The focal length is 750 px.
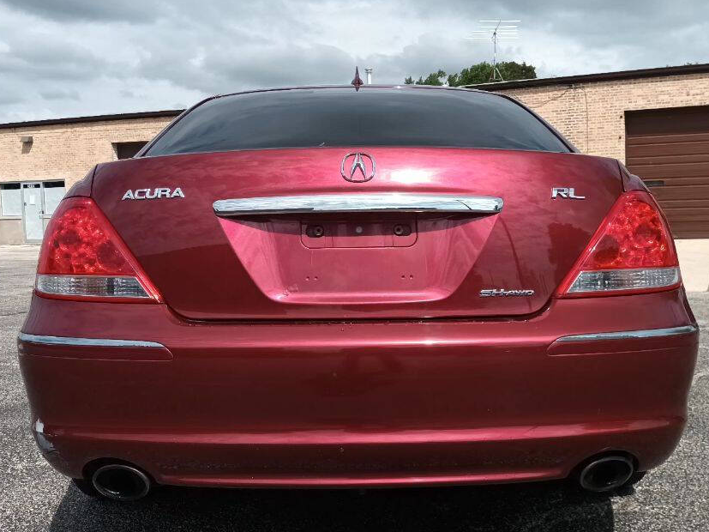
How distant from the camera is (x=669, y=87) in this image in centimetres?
1916

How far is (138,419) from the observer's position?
1940 millimetres

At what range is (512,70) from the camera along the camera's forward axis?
3034 inches

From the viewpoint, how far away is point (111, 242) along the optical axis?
6.68ft

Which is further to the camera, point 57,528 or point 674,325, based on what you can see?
point 57,528

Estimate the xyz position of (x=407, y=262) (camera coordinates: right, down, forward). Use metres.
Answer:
(0.14, -0.01, 1.92)

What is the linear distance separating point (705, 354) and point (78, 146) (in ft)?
85.4

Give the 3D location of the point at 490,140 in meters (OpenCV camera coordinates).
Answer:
(0.43, -0.39, 2.36)

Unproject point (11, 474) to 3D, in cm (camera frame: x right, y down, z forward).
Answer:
(-138, 84, 306)

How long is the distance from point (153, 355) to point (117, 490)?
1.46 feet

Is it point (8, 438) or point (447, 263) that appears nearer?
point (447, 263)

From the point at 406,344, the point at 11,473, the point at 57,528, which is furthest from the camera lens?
the point at 11,473

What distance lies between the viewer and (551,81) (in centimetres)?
2072

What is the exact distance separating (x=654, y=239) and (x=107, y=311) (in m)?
1.48

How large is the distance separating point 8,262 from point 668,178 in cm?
1647

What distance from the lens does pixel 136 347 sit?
1919mm

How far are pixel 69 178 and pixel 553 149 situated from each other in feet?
91.2

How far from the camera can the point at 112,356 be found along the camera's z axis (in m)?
1.93

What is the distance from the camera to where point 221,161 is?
2038mm

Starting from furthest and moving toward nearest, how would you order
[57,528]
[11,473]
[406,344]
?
1. [11,473]
2. [57,528]
3. [406,344]

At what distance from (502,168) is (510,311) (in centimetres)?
39

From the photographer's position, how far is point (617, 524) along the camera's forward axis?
2443mm

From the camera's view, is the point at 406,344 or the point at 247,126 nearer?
the point at 406,344
